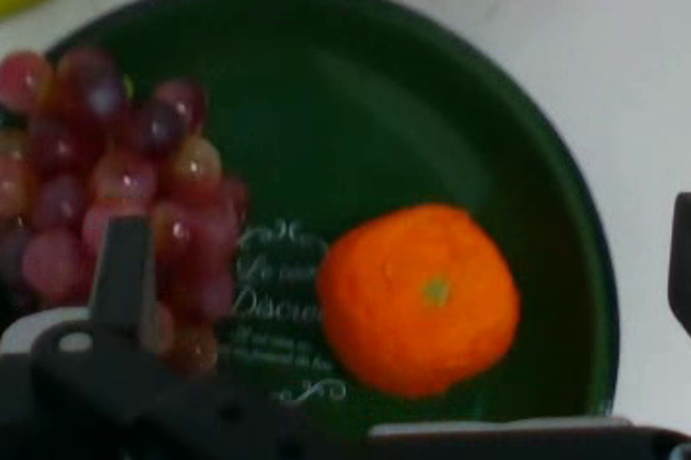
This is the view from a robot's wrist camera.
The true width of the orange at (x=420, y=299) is 6 cm.
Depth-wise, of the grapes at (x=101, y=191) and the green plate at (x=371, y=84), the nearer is the grapes.
